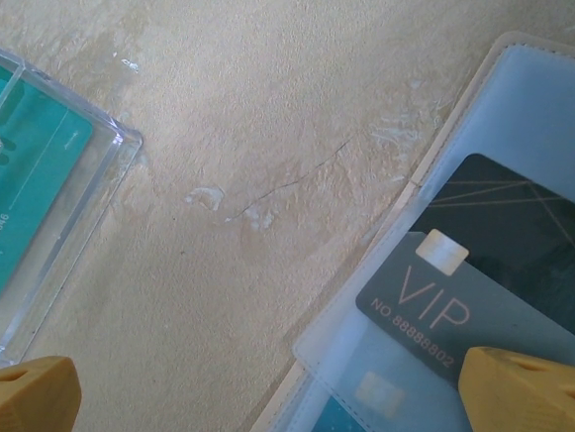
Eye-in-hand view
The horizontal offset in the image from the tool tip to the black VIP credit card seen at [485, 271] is 5.9 cm to the right.
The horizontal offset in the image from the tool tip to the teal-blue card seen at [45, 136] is 8.6 cm to the left.
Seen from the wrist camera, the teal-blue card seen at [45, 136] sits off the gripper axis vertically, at 3.8 cm up.
